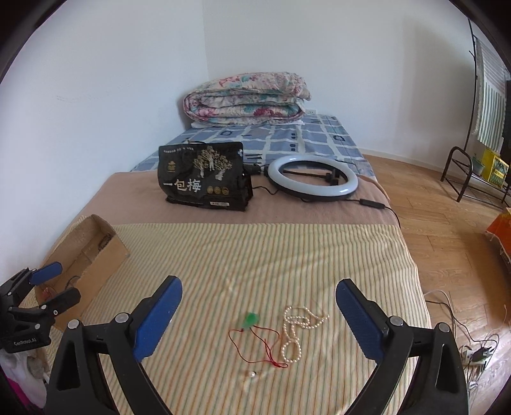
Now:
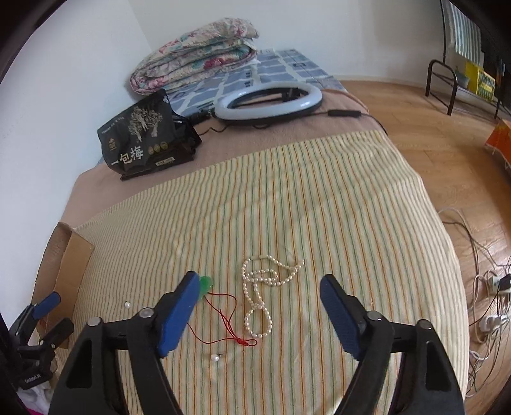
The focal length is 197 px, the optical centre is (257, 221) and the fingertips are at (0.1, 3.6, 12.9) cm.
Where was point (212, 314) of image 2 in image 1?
[254, 341]
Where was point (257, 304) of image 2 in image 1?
[293, 339]
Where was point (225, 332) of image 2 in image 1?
[264, 356]
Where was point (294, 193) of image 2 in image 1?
[327, 266]
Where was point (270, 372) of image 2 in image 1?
[293, 388]
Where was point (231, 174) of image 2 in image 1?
[280, 237]
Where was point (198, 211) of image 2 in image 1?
[251, 260]
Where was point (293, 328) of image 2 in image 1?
[314, 358]
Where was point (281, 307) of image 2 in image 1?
[309, 343]
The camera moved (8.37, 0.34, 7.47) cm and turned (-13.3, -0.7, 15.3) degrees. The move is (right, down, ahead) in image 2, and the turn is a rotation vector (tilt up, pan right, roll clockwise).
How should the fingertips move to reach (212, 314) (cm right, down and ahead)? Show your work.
Match in image 1: (254, 341)
Lens distortion: too large to triangulate
Depth by eye: about 18.9 cm
Right of the camera: about -4.8 cm
Down from the camera: about 9.9 cm
Offset = (right, down, depth) - fingertips = (-4.8, 9.9, 18.9) - (0.1, 3.6, 12.9) = (-4.9, 6.3, 6.0) cm
Would closing now pinch that exact spot? no
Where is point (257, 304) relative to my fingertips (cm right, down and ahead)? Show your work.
Match in image 1: (293, 339)
Lens distortion: too large to triangulate
Depth by eye: about 18.3 cm
Right of the camera: about 0.0 cm
Down from the camera: about 8.2 cm
Offset = (right, down, depth) - fingertips = (0.0, 8.2, 18.3) - (0.1, 3.6, 12.9) = (-0.1, 4.6, 5.4) cm
Would closing now pinch that exact spot? no
